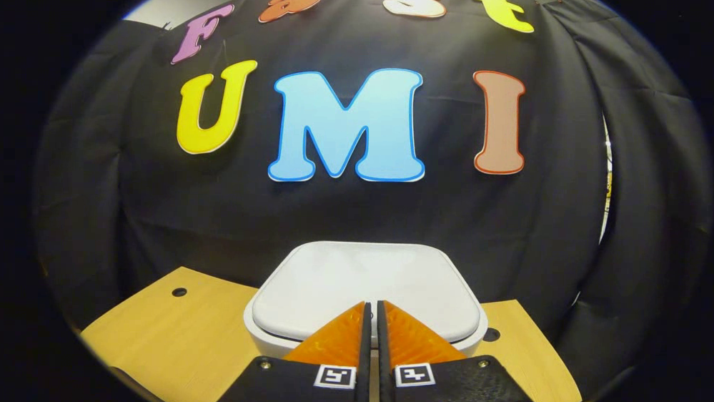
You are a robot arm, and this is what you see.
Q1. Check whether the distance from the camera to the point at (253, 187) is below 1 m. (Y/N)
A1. Y

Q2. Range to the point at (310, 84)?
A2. 0.459 m

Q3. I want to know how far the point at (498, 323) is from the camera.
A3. 0.378 m

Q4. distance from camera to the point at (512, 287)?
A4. 0.527 m

